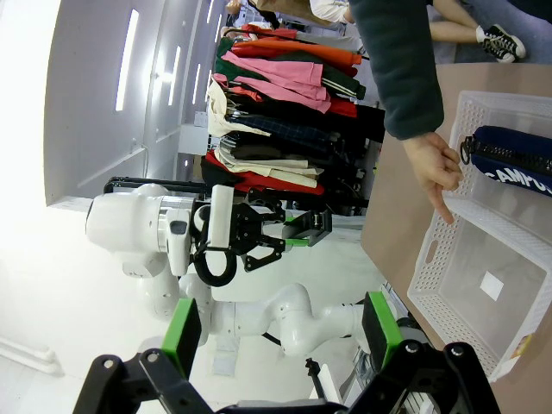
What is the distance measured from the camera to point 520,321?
0.369 meters

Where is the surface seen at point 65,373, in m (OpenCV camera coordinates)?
(-2.054, 1.545, 2.219)

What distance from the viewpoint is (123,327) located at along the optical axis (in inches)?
80.76

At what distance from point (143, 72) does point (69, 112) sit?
1672 mm

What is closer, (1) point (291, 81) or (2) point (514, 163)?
(2) point (514, 163)

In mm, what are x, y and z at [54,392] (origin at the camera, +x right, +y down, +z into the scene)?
(-2131, 1694, 2051)

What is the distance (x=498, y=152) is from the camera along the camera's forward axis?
0.388m

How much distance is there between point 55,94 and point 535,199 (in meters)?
2.427

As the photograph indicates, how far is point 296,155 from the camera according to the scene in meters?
1.975

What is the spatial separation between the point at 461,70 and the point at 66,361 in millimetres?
3304

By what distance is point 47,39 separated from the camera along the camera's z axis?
4.516ft

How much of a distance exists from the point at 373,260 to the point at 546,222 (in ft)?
1.915

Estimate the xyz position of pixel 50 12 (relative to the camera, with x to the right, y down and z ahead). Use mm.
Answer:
(-1482, -1297, 1310)

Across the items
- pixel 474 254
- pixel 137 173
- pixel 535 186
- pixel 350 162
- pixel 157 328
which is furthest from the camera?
pixel 137 173

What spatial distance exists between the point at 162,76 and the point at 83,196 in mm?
2396

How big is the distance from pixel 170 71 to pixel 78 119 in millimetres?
2625

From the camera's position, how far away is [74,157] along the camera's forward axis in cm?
209.1

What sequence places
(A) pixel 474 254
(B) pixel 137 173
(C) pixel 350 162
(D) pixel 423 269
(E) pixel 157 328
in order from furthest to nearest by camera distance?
(B) pixel 137 173 → (C) pixel 350 162 → (E) pixel 157 328 → (D) pixel 423 269 → (A) pixel 474 254

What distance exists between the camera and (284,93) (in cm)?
166.0

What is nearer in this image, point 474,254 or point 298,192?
point 474,254

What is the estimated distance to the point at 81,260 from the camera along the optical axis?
1874mm

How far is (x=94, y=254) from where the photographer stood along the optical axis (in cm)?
186.7

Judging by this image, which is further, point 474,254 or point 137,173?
point 137,173
